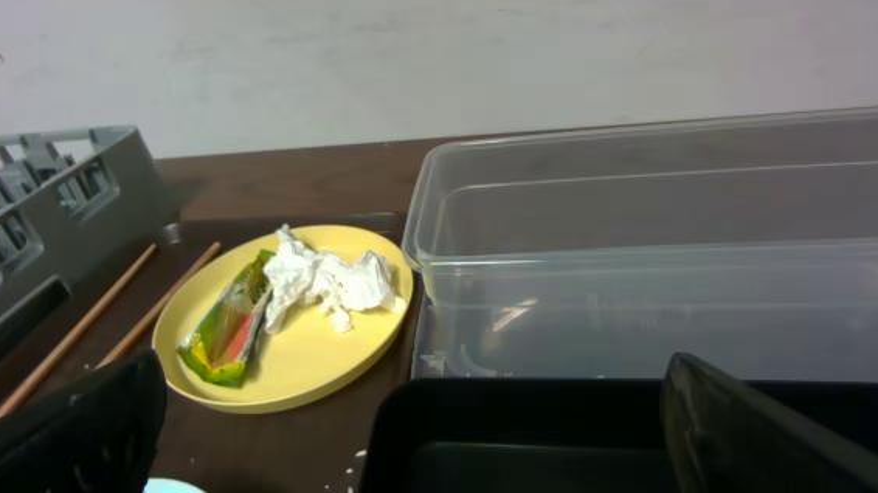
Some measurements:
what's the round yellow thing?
A plate
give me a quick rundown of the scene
A dark brown table against a pale wall holds a yellow plate with a crumpled white tissue and a green and yellow wrapper on it. A pair of wooden sticks that look like chopsticks and a grey plastic basket are to the left, and a clear plastic bin sits to the right with a black container in front of it. Dark gripper fingers show at the bottom corners.
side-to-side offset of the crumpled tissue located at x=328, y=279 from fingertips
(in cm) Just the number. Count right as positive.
-5.8
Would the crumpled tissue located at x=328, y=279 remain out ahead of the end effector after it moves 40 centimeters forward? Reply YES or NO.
NO
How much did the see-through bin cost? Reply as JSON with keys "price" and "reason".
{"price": null, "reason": "can't tell the price from a photo"}
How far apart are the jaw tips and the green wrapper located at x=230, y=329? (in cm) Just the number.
28.2
